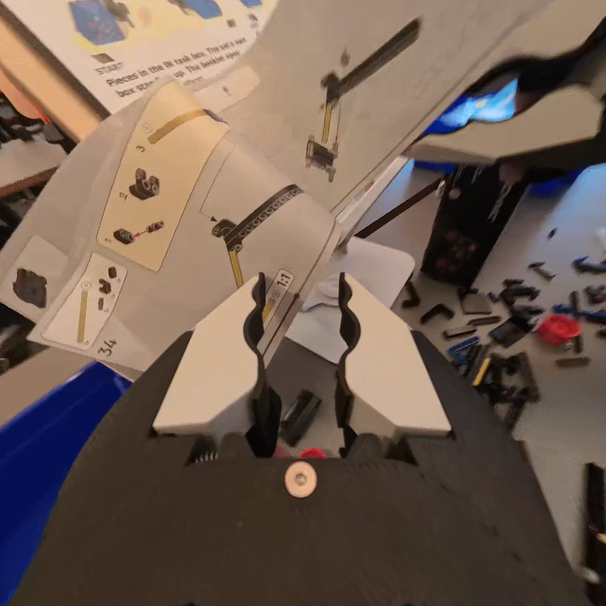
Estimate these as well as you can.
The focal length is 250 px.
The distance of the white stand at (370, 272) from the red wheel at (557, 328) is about 228 millimeters.
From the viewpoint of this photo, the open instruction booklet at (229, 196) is 143 millimeters away.
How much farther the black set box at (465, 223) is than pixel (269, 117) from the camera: 118 millimeters.
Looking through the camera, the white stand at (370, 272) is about 398 millimeters away.
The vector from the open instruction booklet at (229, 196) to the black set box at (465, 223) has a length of 282 millimeters.
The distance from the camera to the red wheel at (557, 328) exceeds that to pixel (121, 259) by 145 millimeters.
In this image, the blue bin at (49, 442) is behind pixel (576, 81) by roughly 106 millimeters.
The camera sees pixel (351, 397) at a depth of 69 millimeters.
